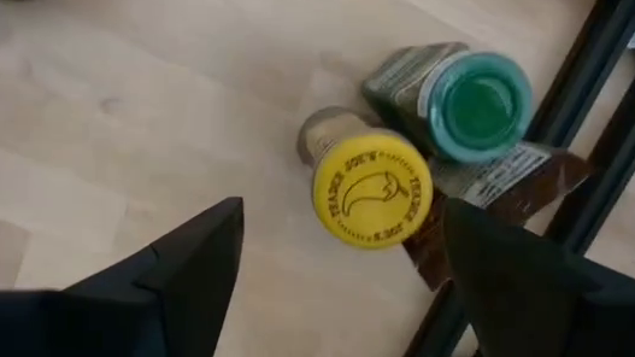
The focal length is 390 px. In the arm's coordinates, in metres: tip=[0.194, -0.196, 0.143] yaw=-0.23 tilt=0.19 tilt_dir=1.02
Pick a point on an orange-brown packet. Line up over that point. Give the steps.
Orange-brown packet: pixel (509, 175)
Going straight down, the gripper lands at: (325, 171)
Gap right in the image ~ 0.080 m
Gap up in the image ~ -0.005 m
Image right, in the arm's axes = (cos(yaw), sin(yaw)) = (cos(-0.23), sin(-0.23)) = (0.974, -0.228)
Image up, in the arm's axes = (-sin(yaw), cos(yaw)) = (0.228, 0.974)
Move = gap right * image right + gap up * image up = 0.080 * (0.974, -0.228) + (-0.005) * (0.228, 0.974) = (0.077, -0.023) m
Goal = tip + move = (0.194, -0.196) + (0.077, -0.023) = (0.271, -0.219) m
Length of the move = sqrt(0.077**2 + (-0.023)**2) = 0.080 m
Lined up to begin with (within 0.02 m)? 0.080 >= 0.02, so no
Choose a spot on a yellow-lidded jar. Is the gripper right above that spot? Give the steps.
Yellow-lidded jar: pixel (371, 188)
Going straight down, the gripper lands at: (325, 171)
Gap right in the image ~ 0.018 m
Gap up in the image ~ -0.007 m
Image right, in the arm's axes = (cos(yaw), sin(yaw)) = (cos(-0.23), sin(-0.23)) = (0.974, -0.228)
Image up, in the arm's axes = (-sin(yaw), cos(yaw)) = (0.228, 0.974)
Move = gap right * image right + gap up * image up = 0.018 * (0.974, -0.228) + (-0.007) * (0.228, 0.974) = (0.016, -0.011) m
Goal = tip + move = (0.194, -0.196) + (0.016, -0.011) = (0.210, -0.207) m
Length of the move = sqrt(0.016**2 + (-0.011)**2) = 0.019 m
Lined up (within 0.02 m)? 0.019 < 0.02, so yes
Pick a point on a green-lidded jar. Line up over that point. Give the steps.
Green-lidded jar: pixel (475, 106)
Going straight down, the gripper lands at: (325, 171)
Gap right in the image ~ 0.060 m
Gap up in the image ~ 0.025 m
Image right, in the arm's axes = (cos(yaw), sin(yaw)) = (cos(-0.23), sin(-0.23)) = (0.974, -0.228)
Image up, in the arm's axes = (-sin(yaw), cos(yaw)) = (0.228, 0.974)
Move = gap right * image right + gap up * image up = 0.060 * (0.974, -0.228) + 0.025 * (0.228, 0.974) = (0.064, 0.011) m
Goal = tip + move = (0.194, -0.196) + (0.064, 0.011) = (0.258, -0.185) m
Length of the move = sqrt(0.064**2 + 0.011**2) = 0.065 m
Lined up to begin with (within 0.02 m)? 0.065 >= 0.02, so no
